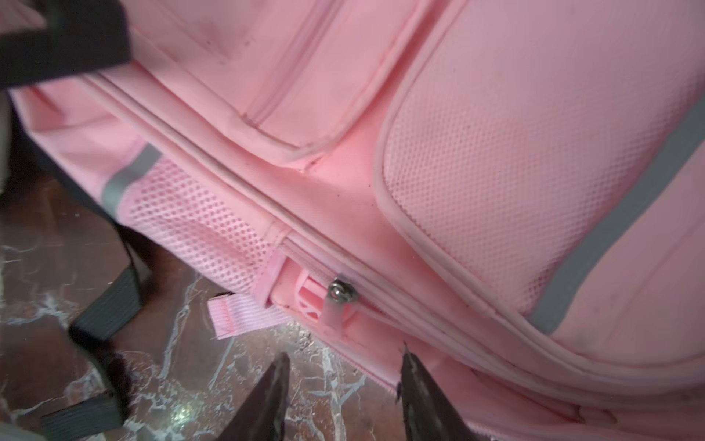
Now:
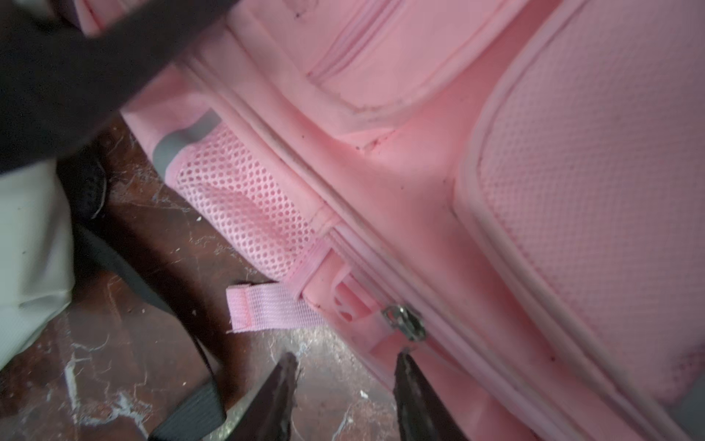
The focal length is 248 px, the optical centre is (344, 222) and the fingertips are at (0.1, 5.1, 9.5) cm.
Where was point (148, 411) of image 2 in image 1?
[73, 309]
